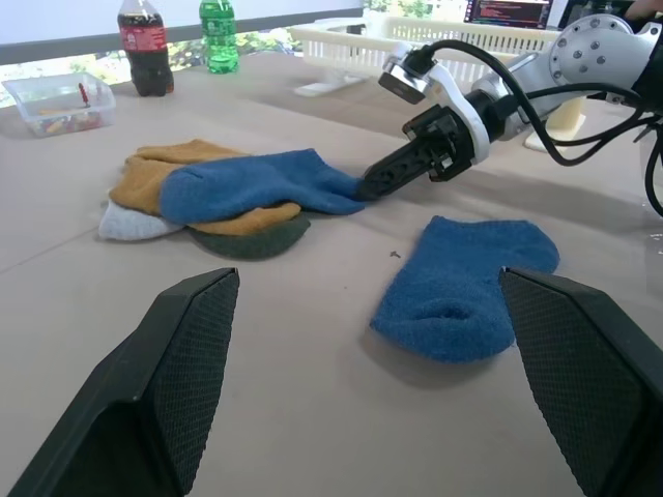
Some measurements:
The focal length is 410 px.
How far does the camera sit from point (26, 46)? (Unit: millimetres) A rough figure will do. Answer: Roughly 632 mm.
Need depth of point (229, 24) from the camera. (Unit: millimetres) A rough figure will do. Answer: Roughly 680 mm.
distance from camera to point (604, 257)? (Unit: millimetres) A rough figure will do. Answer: Roughly 295 mm.
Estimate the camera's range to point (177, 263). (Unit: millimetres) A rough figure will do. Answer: Roughly 276 mm.
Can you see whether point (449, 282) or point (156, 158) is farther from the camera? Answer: Point (156, 158).
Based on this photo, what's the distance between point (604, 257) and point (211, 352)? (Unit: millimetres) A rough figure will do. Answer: Roughly 310 mm.
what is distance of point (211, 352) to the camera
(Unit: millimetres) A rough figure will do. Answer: Roughly 82 mm.
